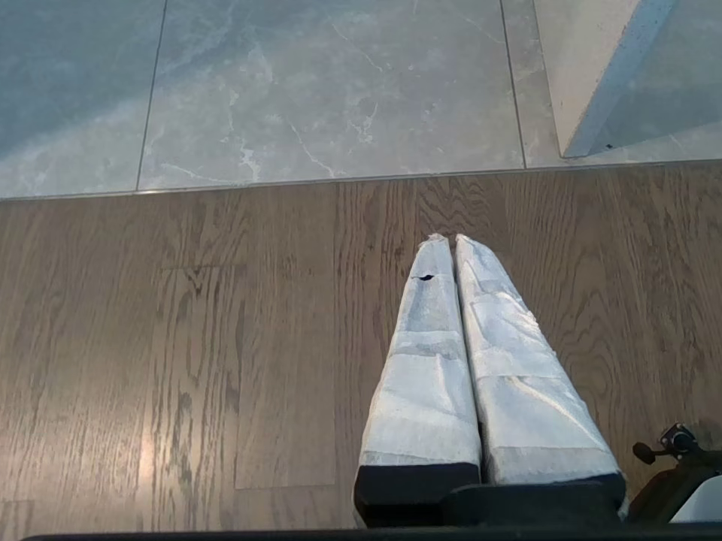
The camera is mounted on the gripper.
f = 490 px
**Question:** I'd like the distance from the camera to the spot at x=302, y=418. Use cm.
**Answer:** Close to 66.2 cm.

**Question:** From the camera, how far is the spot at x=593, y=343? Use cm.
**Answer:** Looks like 65.2 cm.

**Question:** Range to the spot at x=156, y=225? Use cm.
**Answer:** That's 78.2 cm.

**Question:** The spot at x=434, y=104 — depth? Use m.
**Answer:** The depth is 0.810 m.

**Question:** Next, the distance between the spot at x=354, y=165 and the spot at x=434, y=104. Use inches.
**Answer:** Roughly 6.8 in in a straight line.

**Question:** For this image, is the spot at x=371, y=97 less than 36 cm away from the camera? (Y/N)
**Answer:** N

